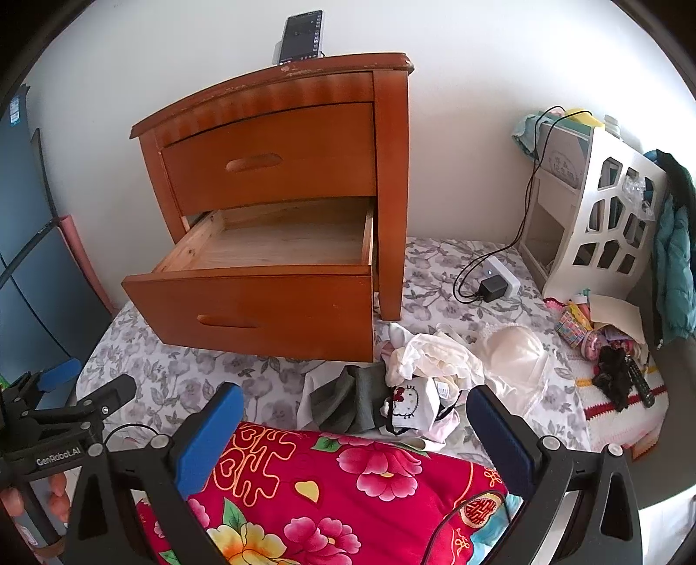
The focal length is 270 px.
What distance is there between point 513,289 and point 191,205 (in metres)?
0.720

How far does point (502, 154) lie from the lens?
579mm

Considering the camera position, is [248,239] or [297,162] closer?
[297,162]

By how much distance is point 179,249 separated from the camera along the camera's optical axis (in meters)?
0.414

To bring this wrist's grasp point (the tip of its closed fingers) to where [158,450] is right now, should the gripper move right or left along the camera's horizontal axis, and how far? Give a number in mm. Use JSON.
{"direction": "left", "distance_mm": 63}

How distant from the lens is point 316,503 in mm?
209

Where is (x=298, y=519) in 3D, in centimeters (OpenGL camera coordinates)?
(-5.2, -20.5, -19.3)

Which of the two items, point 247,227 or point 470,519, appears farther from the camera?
point 247,227

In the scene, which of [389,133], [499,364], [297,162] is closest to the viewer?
[389,133]

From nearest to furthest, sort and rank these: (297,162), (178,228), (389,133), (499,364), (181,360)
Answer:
(389,133) < (297,162) < (499,364) < (178,228) < (181,360)

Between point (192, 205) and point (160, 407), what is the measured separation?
0.414 metres

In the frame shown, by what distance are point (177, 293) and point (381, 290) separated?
0.355m

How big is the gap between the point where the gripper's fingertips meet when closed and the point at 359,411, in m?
0.208

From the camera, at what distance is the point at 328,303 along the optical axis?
0.922 feet

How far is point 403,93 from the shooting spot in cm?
26.4

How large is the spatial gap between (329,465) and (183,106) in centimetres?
52.0

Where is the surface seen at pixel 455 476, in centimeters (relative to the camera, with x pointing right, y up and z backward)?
(12.3, -20.4, -25.7)

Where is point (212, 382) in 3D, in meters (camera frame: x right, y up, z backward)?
(-0.285, -0.153, -0.474)

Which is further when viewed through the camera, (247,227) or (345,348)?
(247,227)

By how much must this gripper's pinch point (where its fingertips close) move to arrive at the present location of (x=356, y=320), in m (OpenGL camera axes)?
(0.003, 0.022, -0.166)

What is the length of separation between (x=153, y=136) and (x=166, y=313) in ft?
1.059

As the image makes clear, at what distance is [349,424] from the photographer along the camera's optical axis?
1.037ft

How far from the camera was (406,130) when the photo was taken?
0.302 m

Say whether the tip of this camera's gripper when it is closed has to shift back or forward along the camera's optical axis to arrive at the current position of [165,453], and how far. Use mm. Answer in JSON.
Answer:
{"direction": "back", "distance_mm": 70}

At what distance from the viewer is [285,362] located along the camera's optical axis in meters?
0.503

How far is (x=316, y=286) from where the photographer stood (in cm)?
26.6

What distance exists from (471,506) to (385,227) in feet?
1.386
